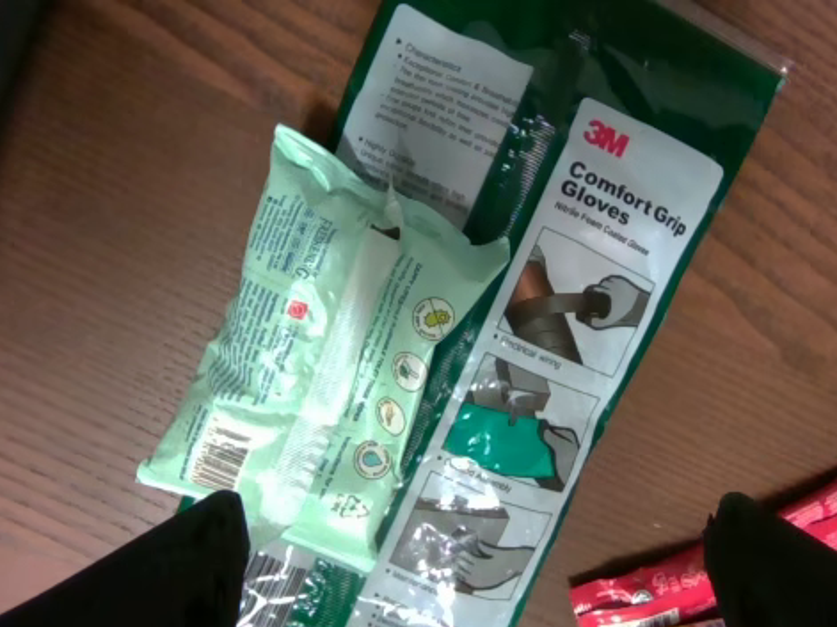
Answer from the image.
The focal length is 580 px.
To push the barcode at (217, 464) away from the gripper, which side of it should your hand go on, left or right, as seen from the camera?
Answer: right
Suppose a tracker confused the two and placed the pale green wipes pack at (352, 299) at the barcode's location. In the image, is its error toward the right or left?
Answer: left
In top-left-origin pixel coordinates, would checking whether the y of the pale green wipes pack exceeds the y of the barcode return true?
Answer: no
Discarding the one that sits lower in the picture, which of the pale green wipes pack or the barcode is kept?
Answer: the pale green wipes pack
